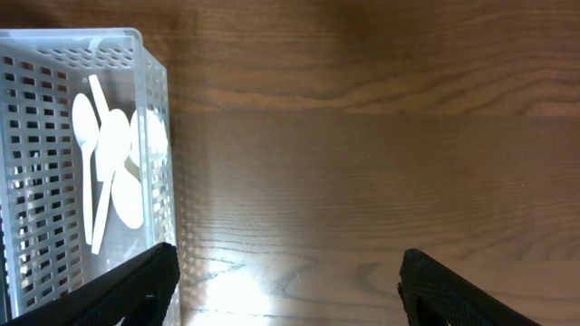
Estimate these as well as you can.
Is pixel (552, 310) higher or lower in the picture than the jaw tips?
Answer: lower
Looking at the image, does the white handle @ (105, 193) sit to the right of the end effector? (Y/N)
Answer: N
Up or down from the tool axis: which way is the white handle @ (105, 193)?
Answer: down
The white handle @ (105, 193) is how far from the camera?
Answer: 325 mm
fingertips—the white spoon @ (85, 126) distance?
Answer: 318 mm
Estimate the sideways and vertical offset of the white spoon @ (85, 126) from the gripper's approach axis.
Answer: left: 220 mm, down: 25 mm
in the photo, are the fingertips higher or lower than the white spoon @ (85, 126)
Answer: lower
